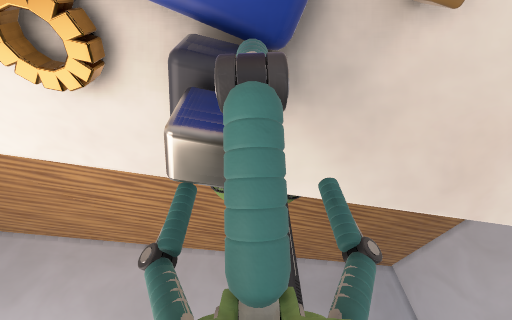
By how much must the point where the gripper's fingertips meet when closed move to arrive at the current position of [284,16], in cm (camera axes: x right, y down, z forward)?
(1.7, -8.3, -0.5)

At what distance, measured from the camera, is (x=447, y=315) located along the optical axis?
1.789 m

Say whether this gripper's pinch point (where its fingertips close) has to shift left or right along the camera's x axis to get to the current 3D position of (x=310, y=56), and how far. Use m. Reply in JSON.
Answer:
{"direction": "right", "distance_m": 0.044}

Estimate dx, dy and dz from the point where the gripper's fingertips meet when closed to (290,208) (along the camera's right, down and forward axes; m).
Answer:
(0.266, 0.378, 1.493)

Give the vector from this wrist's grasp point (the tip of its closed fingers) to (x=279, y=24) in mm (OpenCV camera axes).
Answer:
(14, -80, -3)

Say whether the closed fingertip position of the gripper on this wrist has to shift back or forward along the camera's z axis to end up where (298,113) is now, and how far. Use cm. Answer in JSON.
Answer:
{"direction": "forward", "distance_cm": 7.2}

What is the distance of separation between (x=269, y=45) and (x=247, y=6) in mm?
26

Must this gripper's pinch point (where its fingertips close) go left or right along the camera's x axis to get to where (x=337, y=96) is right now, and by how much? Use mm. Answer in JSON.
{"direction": "right", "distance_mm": 75}

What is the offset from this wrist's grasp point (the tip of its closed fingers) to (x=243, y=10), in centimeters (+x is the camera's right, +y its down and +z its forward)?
(-0.8, -8.5, -0.8)

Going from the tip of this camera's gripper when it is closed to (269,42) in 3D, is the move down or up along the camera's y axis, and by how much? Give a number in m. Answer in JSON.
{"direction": "up", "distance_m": 0.073}

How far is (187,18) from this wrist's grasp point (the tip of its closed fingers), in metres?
0.112

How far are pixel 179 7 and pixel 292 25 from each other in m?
0.070

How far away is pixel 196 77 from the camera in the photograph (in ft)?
0.390

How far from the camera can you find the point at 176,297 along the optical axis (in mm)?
90

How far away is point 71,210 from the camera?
5.255 feet

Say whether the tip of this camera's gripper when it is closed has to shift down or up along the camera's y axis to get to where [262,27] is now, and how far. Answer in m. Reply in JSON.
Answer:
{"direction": "up", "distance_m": 0.078}

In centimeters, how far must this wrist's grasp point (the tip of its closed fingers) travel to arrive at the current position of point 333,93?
10.8

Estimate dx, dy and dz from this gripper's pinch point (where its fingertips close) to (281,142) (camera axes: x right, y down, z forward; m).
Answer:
(0.005, 0.000, -0.088)

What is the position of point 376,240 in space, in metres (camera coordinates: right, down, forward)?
(1.140, 0.762, 1.993)

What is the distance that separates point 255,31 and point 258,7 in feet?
0.041
